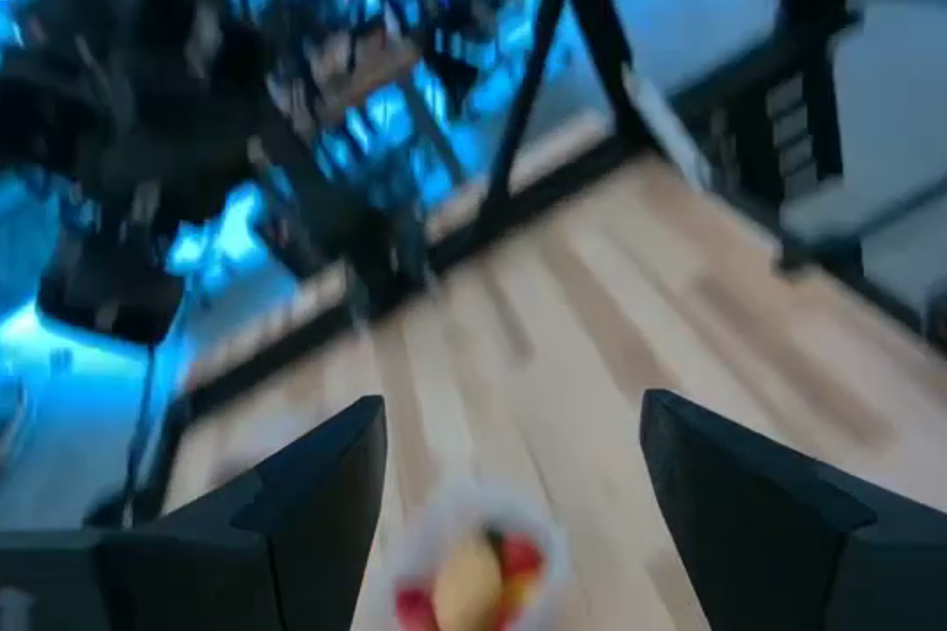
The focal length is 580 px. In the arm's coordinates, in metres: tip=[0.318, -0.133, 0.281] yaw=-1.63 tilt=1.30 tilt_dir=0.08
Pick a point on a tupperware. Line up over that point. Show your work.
Tupperware: at (474, 571)
Spot straight below the gripper: below the image
Gap right in the image ≈ -0.122 m
Gap up in the image ≈ 0.118 m
Image right, in the arm's axes = (cos(yaw), sin(yaw)) = (cos(-1.63), sin(-1.63)) = (-0.059, -0.998)
Image up, in the arm's axes = (-sin(yaw), cos(yaw)) = (0.998, -0.059)
Move = gap right * image right + gap up * image up = -0.122 * (-0.059, -0.998) + 0.118 * (0.998, -0.059) = (0.125, 0.115) m
Goal = tip + move = (0.318, -0.133) + (0.125, 0.115) = (0.443, -0.018) m
Length of the move = sqrt(0.125^2 + 0.115^2) = 0.170 m
Lined up to begin with (within 0.02 m)? 0.170 >= 0.02, so no
